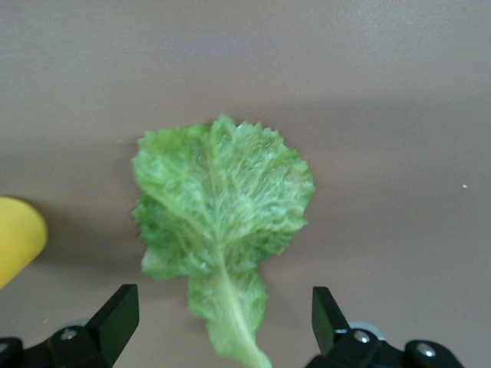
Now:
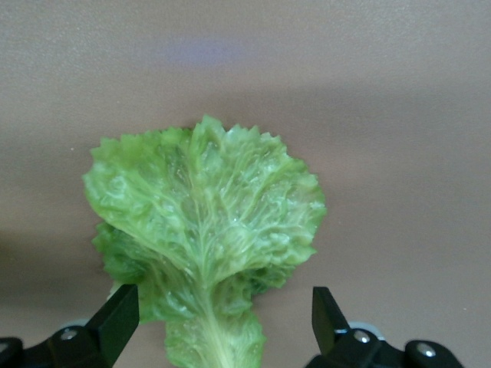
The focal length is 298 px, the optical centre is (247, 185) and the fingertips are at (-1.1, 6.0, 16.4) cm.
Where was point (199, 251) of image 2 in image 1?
[215, 219]
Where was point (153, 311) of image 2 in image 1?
[178, 268]
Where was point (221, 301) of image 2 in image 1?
[232, 261]
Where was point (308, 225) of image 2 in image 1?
[300, 199]
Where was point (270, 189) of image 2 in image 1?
[270, 172]
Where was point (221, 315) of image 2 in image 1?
[232, 272]
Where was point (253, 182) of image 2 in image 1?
[257, 166]
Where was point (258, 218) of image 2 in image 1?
[261, 195]
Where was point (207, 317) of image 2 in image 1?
[221, 272]
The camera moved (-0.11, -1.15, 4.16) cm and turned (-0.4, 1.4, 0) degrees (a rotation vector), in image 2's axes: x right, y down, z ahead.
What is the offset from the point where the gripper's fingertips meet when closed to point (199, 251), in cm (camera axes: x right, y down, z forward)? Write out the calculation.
Match in image 1: (215, 219)
Lens distortion: small
Without the rotation = (215, 219) rotated by (0.4, -1.4, 0) degrees = (208, 217)
Parallax in y = 217 - 251 = -34 px
Pixels from centre = 217 - 185 = 32 px
Depth = (focal length × move down - pixels from centre × move ahead) / parallax = (298 × (-1.15) - 32 × 4.16) / (-34) = (-342.7 - 133.12) / (-34) = -475.82 / (-34) = 14.0 cm
Right of the camera = (x - centre x) × depth / focal length = (199 - 247) × 14.0 / 298 = -2.3 cm
Down from the camera = (y - centre y) × depth / focal length = (251 - 185) × 14.0 / 298 = 3.1 cm
Offset = (right, down, depth) - fingertips = (-2.3, 3.1, 14.0) - (-1.1, 6.0, 16.4) = (-1.2, -2.9, -2.4) cm
Would closing now pinch that exact spot? no
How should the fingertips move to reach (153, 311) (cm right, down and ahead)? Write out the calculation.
Match in image 1: (178, 268)
Lens distortion: small
Without the rotation = (178, 268) rotated by (0.4, -1.4, 0) degrees = (170, 266)
Parallax in y = 266 - 311 = -45 px
Pixels from centre = 266 - 185 = 81 px
Depth = (focal length × move down - pixels from centre × move ahead) / parallax = (298 × (-1.15) - 81 × 4.16) / (-45) = (-342.7 - 336.96) / (-45) = -679.66 / (-45) = 15.1 cm
Right of the camera = (x - centre x) × depth / focal length = (153 - 247) × 15.1 / 298 = -4.8 cm
Down from the camera = (y - centre y) × depth / focal length = (311 - 185) × 15.1 / 298 = 6.4 cm
Offset = (right, down, depth) - fingertips = (-4.8, 6.4, 15.1) - (-1.1, 6.0, 16.4) = (-3.7, 0.4, -1.3) cm
Would closing now pinch that exact spot? maybe
